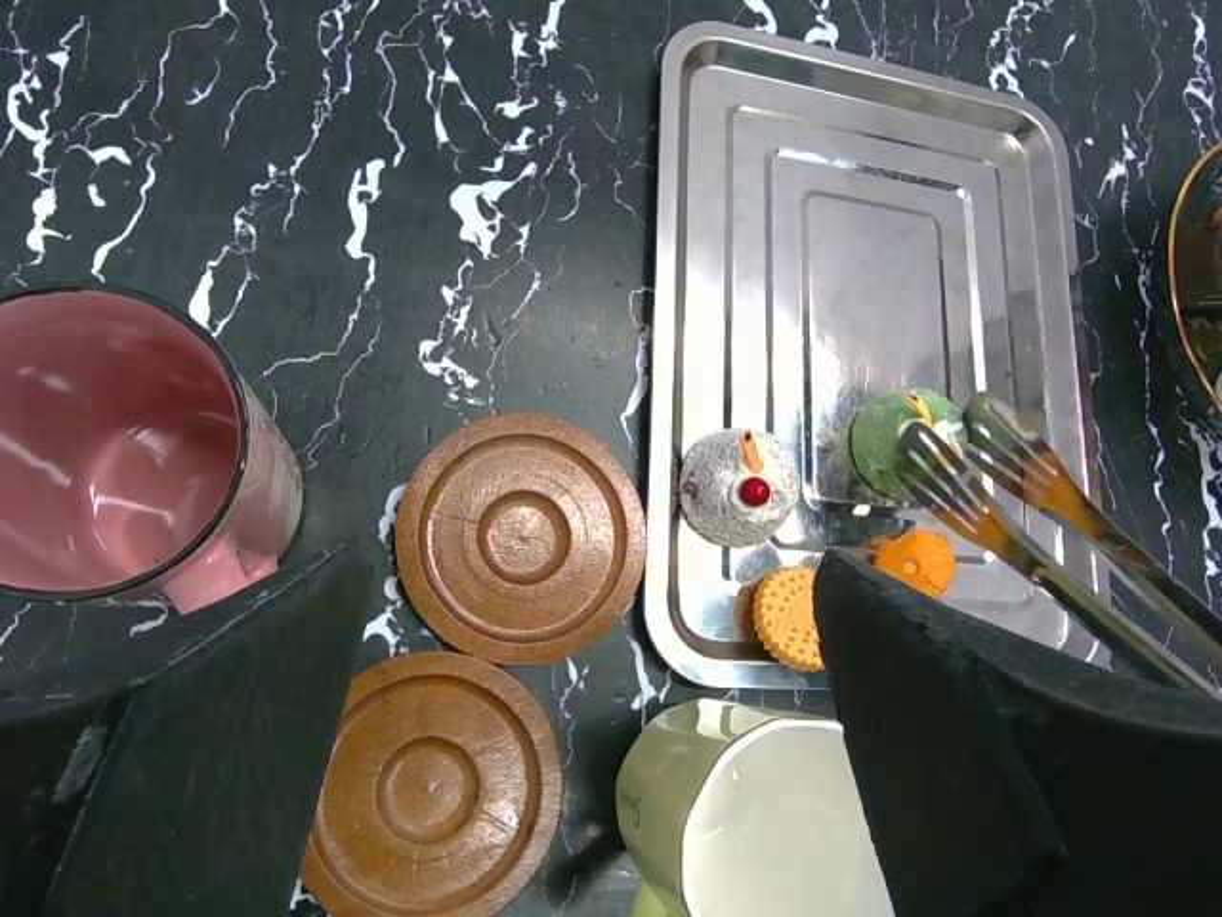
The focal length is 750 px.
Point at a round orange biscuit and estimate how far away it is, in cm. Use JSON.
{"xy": [783, 606], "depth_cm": 33.9}
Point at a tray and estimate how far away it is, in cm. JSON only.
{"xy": [867, 218], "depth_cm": 41.4}
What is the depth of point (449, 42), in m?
0.38
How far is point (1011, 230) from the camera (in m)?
0.44
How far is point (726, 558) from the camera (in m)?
0.35
